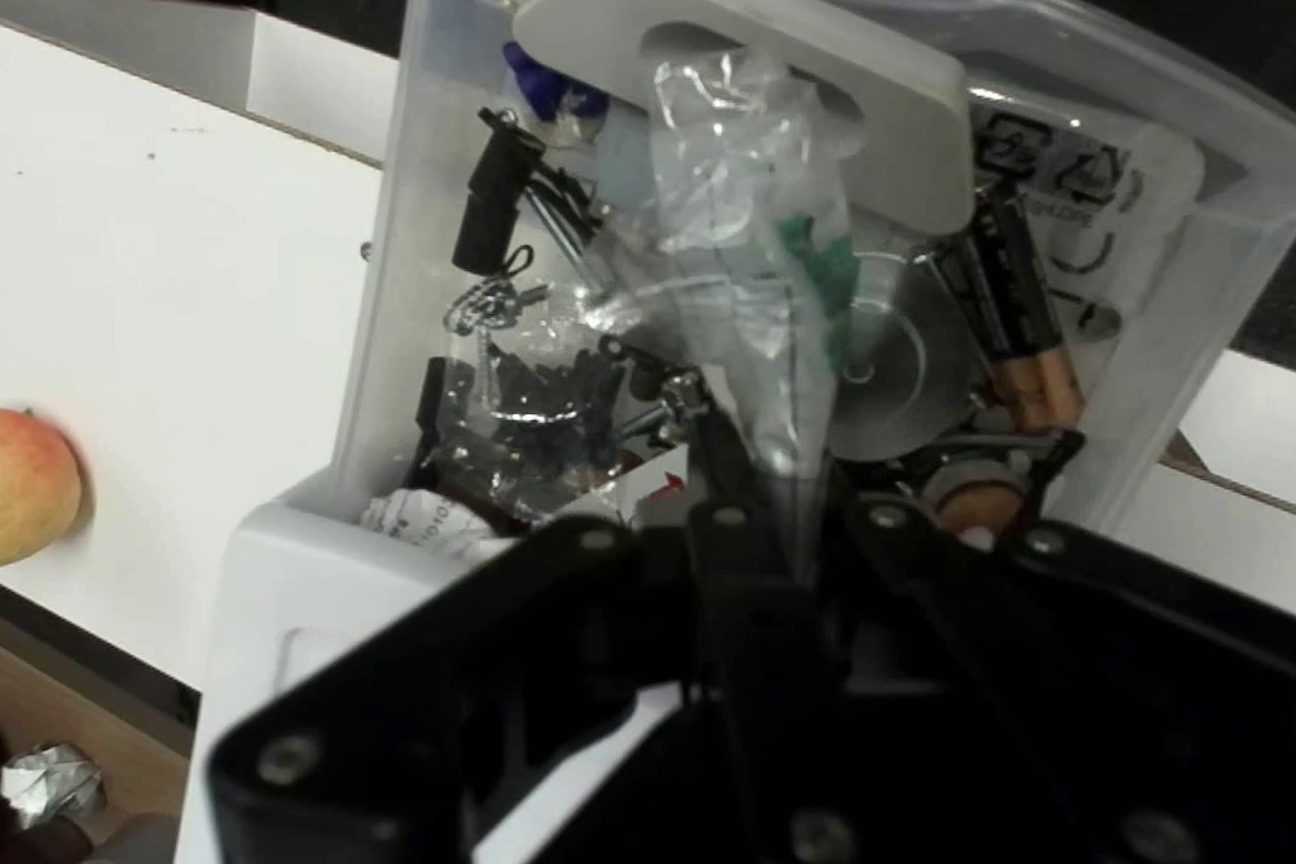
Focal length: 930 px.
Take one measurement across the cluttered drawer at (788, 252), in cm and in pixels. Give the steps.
Physical size ≈ 15.8 cm
Opposite edges: (375, 252), (1285, 252)
Size in pixels = 1285 - 375 = 910 px
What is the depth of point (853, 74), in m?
0.152
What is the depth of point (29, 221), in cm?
41.8
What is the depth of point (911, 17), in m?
0.150
